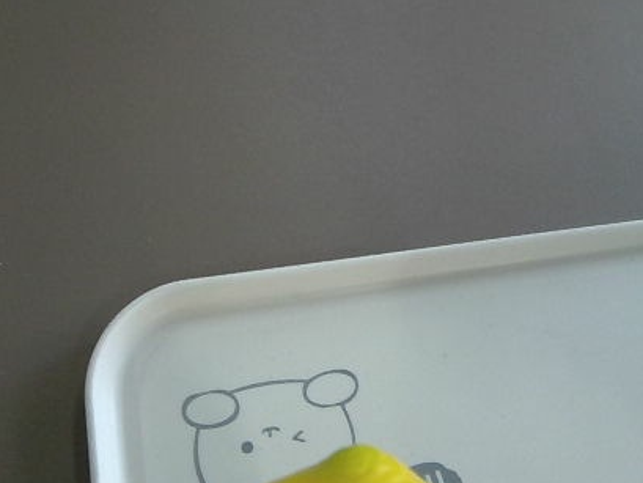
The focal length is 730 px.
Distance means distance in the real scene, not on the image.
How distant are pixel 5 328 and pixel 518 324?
0.181 meters

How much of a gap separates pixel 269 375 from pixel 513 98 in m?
0.157

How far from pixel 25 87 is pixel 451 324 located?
0.181 meters

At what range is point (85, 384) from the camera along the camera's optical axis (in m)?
0.227

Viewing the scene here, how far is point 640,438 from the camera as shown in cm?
26.7

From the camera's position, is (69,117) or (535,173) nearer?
(69,117)

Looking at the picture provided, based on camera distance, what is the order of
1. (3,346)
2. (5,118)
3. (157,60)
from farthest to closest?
(157,60) → (5,118) → (3,346)

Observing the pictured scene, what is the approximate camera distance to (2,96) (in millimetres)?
267

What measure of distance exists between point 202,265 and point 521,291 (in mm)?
120

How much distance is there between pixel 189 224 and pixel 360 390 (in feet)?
0.279

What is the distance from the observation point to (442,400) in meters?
0.258

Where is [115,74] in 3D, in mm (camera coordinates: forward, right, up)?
(279, -79, 64)

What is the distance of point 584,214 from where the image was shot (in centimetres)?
29.7

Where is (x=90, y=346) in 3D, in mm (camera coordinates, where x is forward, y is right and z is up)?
(243, -77, -35)

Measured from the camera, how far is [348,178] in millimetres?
283

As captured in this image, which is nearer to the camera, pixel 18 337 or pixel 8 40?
pixel 18 337

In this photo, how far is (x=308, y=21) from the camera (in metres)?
0.305

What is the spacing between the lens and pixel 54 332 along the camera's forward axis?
24.2 centimetres

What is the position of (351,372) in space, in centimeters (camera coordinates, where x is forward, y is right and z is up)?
(25.5, 1.0, -4.5)

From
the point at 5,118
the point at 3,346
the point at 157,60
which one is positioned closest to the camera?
the point at 3,346

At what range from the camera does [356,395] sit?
0.252 m

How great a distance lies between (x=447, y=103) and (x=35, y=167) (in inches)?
6.45
